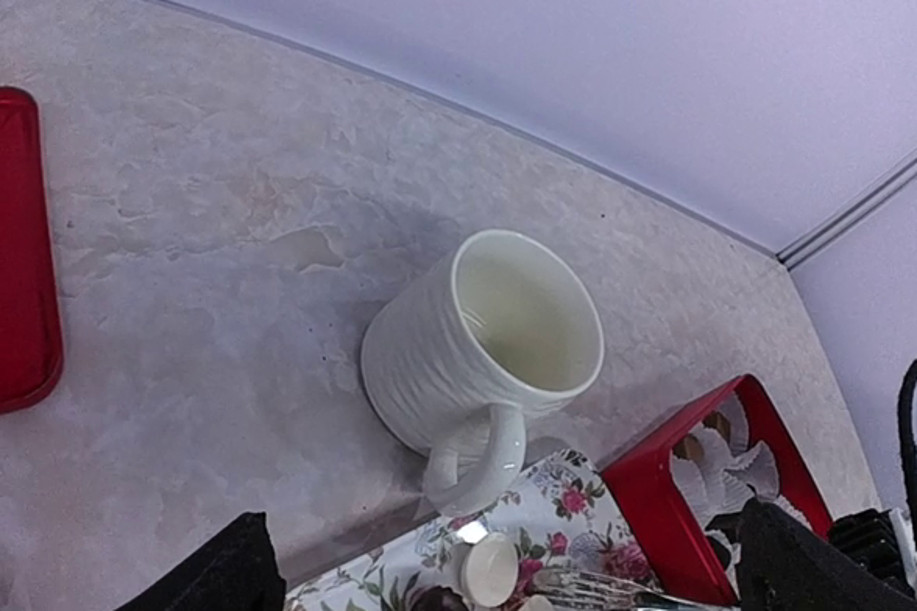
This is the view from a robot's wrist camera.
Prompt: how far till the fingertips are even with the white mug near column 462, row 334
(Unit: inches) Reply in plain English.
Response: In the pointing direction, the distance still to close between the jaws and the white mug near column 462, row 334 is 5.0 inches.

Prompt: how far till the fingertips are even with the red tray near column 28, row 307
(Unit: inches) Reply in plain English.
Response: In the pointing direction, the distance still to close between the jaws and the red tray near column 28, row 307 is 3.6 inches.

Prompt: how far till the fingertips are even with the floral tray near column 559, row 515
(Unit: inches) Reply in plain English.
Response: In the pointing direction, the distance still to close between the jaws and the floral tray near column 559, row 515 is 5.6 inches.

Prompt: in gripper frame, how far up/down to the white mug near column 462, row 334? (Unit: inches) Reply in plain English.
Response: The TCP, moving up or down in the gripper frame to center on the white mug near column 462, row 334, needs to go 1.3 inches down.

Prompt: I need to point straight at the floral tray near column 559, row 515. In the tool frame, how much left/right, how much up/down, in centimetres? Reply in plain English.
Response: The in-plane displacement from the gripper axis to the floral tray near column 559, row 515 amounts to 3.3 centimetres to the right and 16.8 centimetres down.

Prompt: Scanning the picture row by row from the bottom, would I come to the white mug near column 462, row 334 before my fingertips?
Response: Nope.

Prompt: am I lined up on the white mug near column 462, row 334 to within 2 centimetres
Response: Nope.

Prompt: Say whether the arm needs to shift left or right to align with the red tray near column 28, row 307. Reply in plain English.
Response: Relative to the end effector, the red tray near column 28, row 307 falls on the left.

